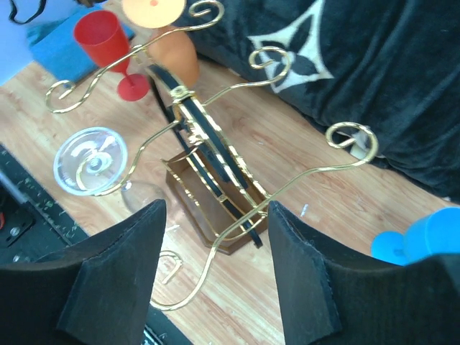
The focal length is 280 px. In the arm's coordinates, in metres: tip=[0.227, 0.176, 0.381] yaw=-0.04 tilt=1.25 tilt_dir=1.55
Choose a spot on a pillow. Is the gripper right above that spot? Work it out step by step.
Pillow: pixel (376, 65)
Where the gripper would land: (233, 260)
Error right in the image ≈ 0.187 m
Error up in the image ≈ 0.221 m
Image right, in the arm's axes = (cos(yaw), sin(yaw)) = (cos(-0.04), sin(-0.04)) = (0.999, -0.040)
Image up, in the arm's axes = (-sin(yaw), cos(yaw)) = (0.040, 0.999)
Move = error right · image right + error up · image up = 0.187 · (0.999, -0.040) + 0.221 · (0.040, 0.999) = (0.196, 0.213) m
Goal = tip + move = (0.227, 0.176) + (0.196, 0.213) = (0.423, 0.389) m
Length of the move = √(0.196² + 0.213²) = 0.289 m
Lined up (within 0.02 m)? 0.289 ≥ 0.02, so no
